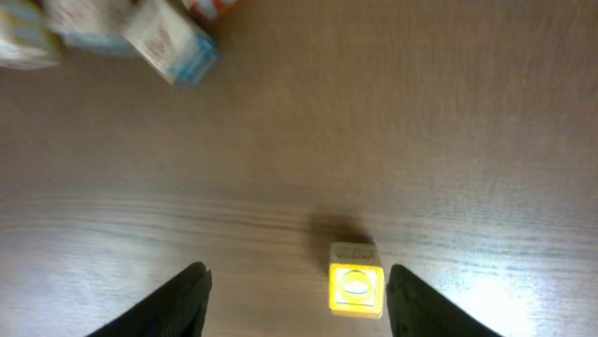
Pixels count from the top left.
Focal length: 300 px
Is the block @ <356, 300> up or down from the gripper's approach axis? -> down
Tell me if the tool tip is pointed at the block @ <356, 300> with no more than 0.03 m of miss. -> nope
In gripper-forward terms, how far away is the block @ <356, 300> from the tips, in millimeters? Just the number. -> 46
